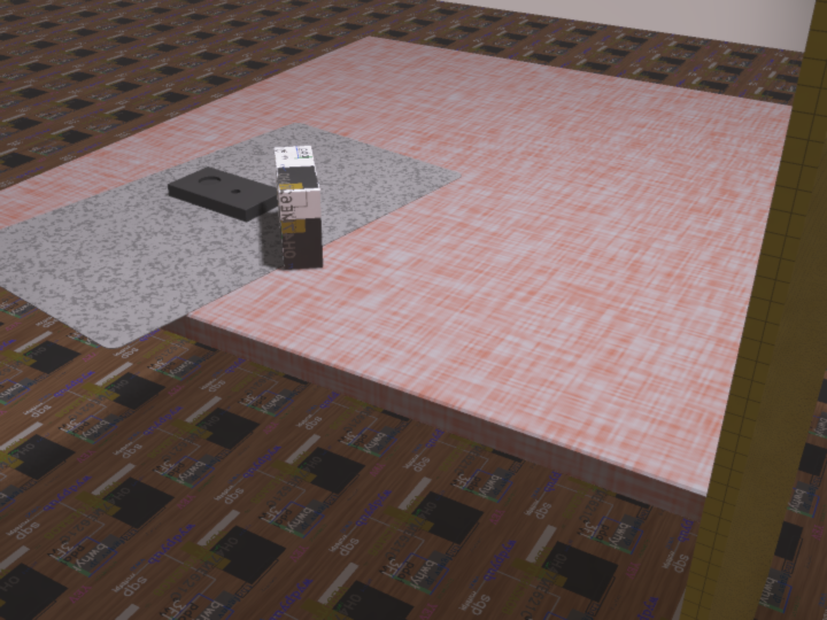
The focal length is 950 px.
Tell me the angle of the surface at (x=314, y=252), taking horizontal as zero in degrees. 90 deg
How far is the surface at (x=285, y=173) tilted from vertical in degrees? 90 deg
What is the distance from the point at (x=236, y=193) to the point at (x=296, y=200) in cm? 18cm
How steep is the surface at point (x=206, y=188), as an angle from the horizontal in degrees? 5 deg
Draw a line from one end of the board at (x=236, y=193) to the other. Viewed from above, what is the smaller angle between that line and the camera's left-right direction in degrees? 34 deg
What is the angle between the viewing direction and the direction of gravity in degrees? 59 deg
